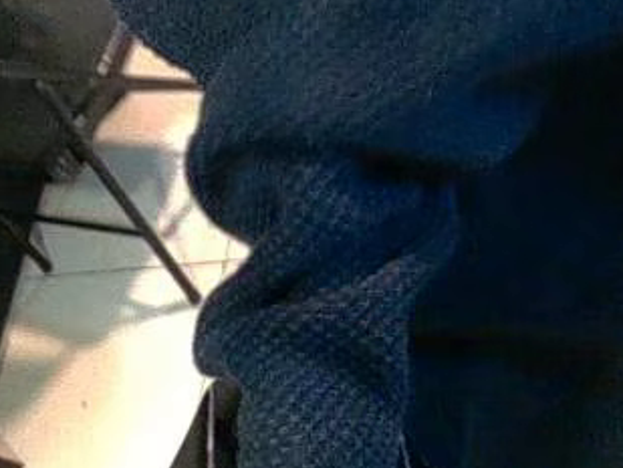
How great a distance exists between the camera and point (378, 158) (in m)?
0.073

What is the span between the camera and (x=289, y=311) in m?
0.074

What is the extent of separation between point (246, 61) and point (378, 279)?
0.92 inches

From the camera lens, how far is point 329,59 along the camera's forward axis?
2.78 inches

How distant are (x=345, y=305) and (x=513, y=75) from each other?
2.8 centimetres

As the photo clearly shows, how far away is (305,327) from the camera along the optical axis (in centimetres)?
7.3

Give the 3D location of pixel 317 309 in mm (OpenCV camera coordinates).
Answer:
(0, 7, 73)

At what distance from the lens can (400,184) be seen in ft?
0.245

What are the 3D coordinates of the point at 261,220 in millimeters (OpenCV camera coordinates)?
(-5, -1, 77)

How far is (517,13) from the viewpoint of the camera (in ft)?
0.253

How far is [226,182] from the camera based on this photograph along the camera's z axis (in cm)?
7.9

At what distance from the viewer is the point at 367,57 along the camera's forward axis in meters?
0.070

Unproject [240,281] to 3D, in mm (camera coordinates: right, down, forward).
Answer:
(-7, 5, 78)

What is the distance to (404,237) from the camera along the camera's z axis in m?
0.077

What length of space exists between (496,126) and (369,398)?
3.1cm
